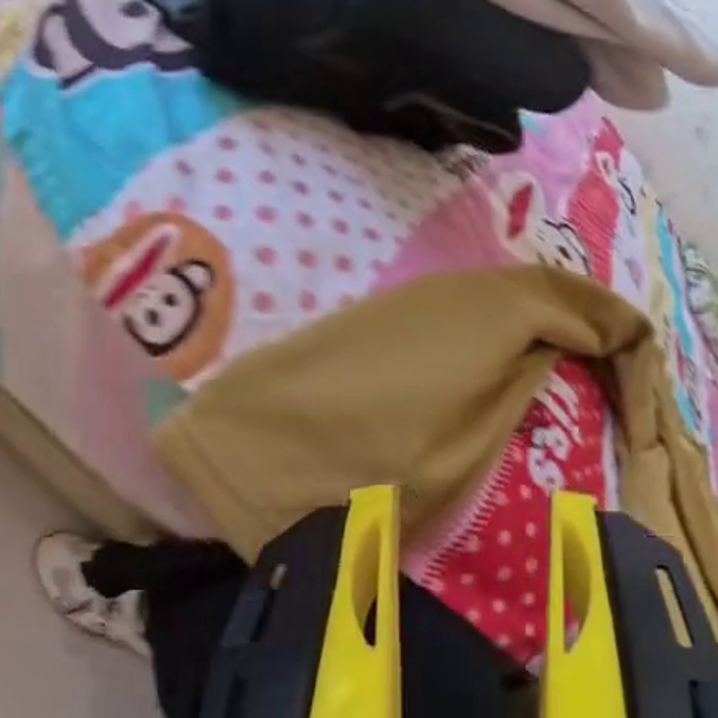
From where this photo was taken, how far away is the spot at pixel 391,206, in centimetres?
27.0 centimetres
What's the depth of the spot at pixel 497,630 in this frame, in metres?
0.206 metres
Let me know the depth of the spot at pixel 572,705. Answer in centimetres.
5.2 centimetres
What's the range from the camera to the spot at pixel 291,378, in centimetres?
18.9 centimetres
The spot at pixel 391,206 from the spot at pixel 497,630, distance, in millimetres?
243 millimetres
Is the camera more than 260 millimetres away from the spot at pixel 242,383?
no
